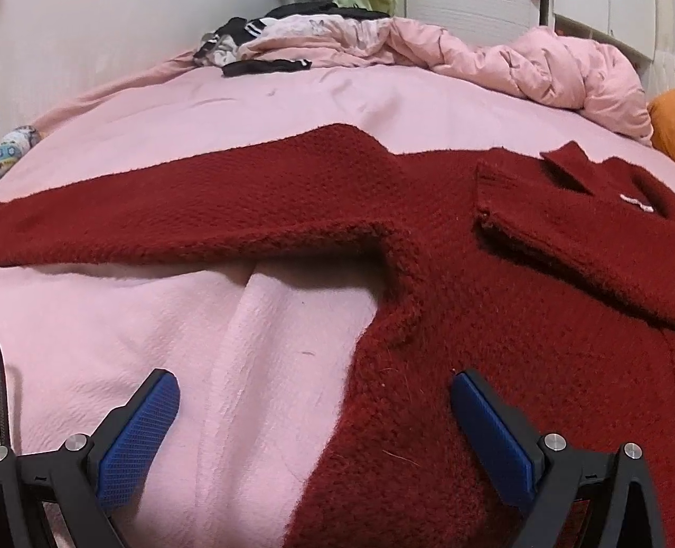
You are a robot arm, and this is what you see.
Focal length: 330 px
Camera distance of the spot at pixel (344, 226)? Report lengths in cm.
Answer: 13
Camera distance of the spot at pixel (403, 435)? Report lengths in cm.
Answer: 8
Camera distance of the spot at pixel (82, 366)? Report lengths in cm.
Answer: 10
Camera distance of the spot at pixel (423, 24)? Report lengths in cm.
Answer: 74
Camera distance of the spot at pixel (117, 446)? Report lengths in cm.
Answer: 6
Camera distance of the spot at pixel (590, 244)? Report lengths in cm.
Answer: 16
